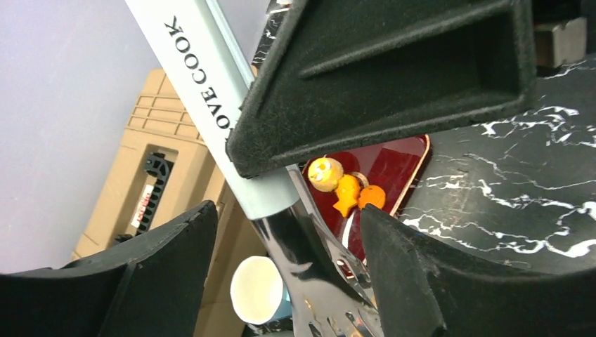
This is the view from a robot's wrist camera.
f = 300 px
Measured from the camera, the spot at (77, 83) is 47 cm away.
The straight-line distance between the spot at (562, 188) and the spot at (285, 185) is 39 cm.
Measured point to point, the spot at (235, 142) and the spot at (61, 221) are 54 cm apart.
Behind the spot at (235, 142), at a greater camera distance, sits the spot at (562, 188), by 25 cm.
